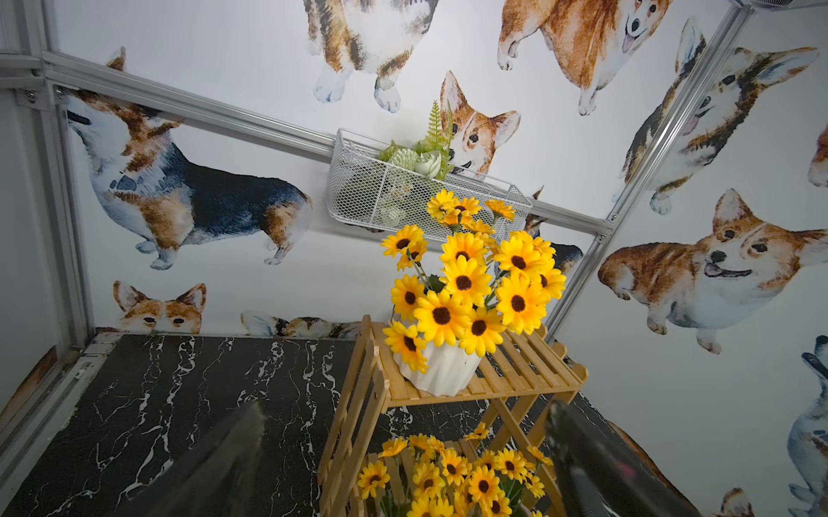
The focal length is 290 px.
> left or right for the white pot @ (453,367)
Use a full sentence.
To reach the white pot, the hand has to go right.
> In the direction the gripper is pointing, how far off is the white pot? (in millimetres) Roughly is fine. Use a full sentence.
Only counting the approach direction, the white pot is forward of the fingertip plane by 133 mm.
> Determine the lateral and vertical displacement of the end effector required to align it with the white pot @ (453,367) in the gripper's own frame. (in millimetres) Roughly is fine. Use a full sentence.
Move the gripper 45 mm to the right and 123 mm down.
